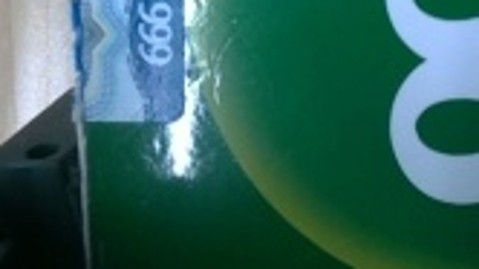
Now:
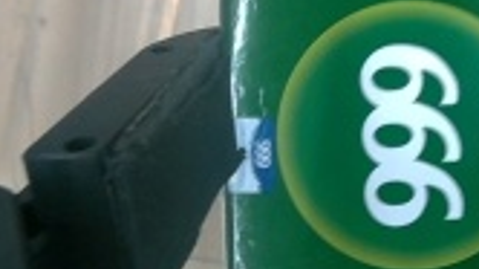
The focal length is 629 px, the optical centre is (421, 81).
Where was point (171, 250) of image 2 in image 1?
on the gripper
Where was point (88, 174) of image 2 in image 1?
on the gripper
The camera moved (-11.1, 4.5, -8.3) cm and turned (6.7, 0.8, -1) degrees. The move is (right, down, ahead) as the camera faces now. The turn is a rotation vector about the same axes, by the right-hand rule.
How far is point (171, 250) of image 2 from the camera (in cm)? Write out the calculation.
Match in image 1: it moves with the camera, so can't triangulate
Estimated depth: about 8.4 cm
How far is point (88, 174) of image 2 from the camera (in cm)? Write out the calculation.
Match in image 1: it moves with the camera, so can't triangulate
Estimated depth: about 6.9 cm
